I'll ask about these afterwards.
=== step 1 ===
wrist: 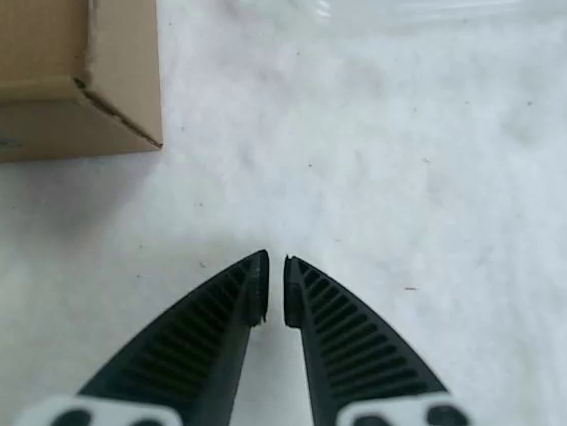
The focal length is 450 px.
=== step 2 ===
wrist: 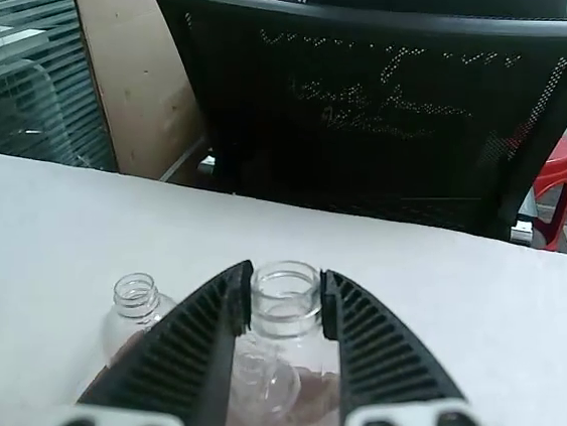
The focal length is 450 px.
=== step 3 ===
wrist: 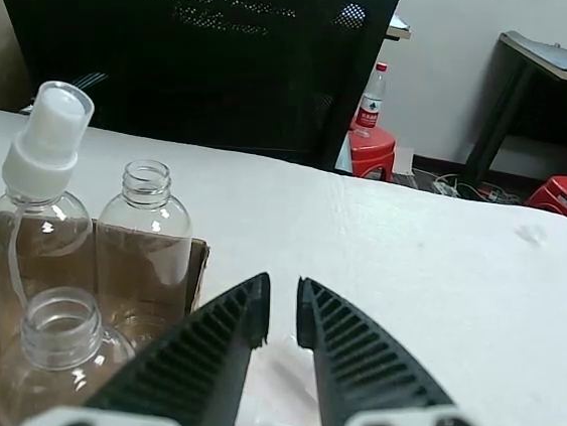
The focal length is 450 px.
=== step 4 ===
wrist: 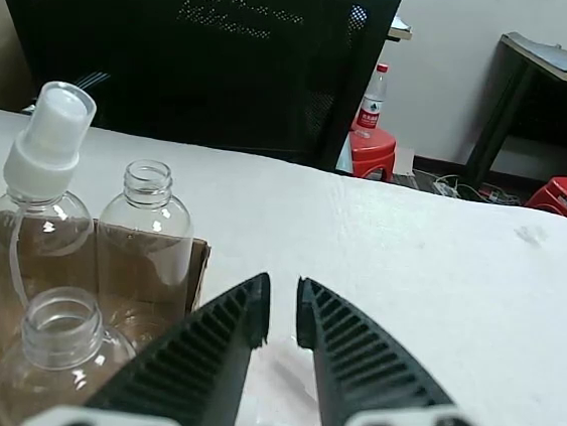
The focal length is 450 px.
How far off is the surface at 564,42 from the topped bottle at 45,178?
approximately 241.2 centimeters
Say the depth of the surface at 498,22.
approximately 201.0 centimeters
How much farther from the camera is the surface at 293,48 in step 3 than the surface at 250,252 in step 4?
23.5 centimeters
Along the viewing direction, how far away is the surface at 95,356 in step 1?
approximately 16.5 centimeters
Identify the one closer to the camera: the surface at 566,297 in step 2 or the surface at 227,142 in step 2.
the surface at 566,297 in step 2
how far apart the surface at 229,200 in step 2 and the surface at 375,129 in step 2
approximately 19.6 centimeters
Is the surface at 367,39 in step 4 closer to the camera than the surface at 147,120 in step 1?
no
